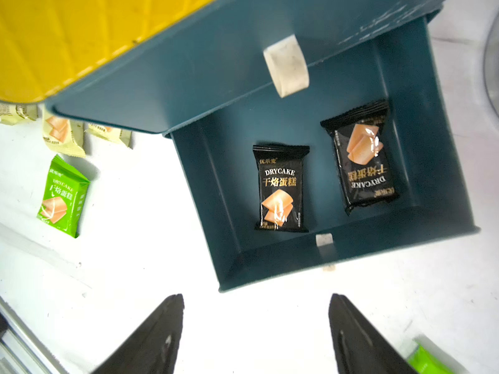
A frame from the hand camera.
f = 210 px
The pale yellow cookie packet at (117,135) has a depth from the camera of 22.7 centimetres.
The length of the green packet at (67,184) is about 7.3 centimetres.
